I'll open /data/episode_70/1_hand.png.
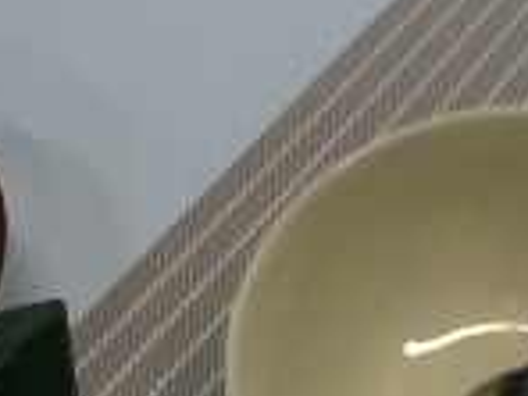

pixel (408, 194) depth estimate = 18.6 cm
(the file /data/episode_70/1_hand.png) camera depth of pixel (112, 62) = 33.3 cm
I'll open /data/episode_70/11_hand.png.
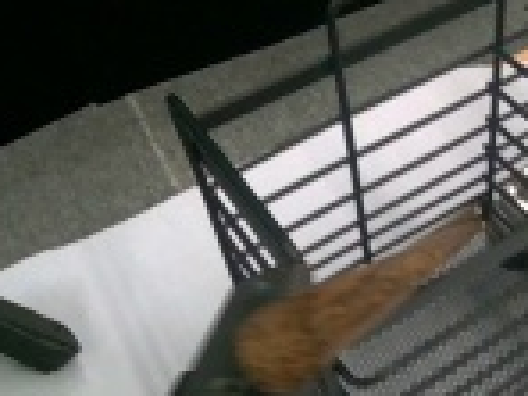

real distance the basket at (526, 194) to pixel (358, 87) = 93.6 cm
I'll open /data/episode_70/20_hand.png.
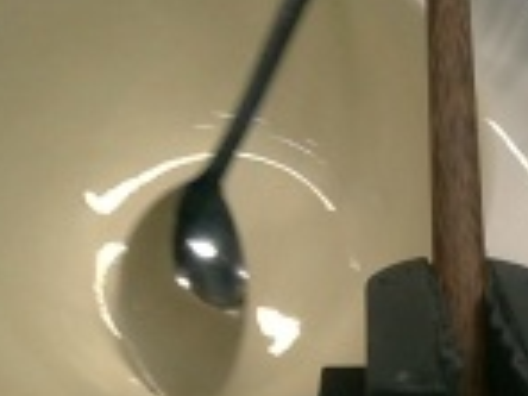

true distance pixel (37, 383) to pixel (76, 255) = 5.0 cm
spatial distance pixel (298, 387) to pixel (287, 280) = 3.0 cm
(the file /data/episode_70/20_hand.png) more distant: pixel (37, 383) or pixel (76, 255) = pixel (76, 255)
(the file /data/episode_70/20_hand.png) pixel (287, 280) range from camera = 20.8 cm
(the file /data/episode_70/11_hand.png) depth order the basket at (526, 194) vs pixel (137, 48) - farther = pixel (137, 48)
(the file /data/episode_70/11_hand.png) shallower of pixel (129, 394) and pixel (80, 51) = pixel (129, 394)
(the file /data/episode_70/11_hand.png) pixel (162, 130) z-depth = 132.9 cm
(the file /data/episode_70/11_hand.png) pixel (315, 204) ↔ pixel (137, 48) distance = 93.0 cm
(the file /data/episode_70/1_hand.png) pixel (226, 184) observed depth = 27.9 cm
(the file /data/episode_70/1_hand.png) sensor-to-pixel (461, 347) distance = 20.3 cm
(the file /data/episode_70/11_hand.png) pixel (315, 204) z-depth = 35.5 cm
